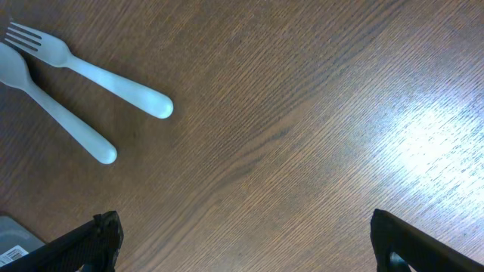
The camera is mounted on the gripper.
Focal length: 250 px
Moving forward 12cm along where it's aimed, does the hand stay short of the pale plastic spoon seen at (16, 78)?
yes

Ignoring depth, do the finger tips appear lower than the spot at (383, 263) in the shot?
no

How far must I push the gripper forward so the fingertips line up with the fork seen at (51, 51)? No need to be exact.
16cm

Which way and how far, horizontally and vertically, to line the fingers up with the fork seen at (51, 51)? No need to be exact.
left: 17cm; up: 5cm

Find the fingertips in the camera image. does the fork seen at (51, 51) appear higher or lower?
higher

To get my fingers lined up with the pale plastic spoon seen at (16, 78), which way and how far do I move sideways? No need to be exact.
left: 21cm

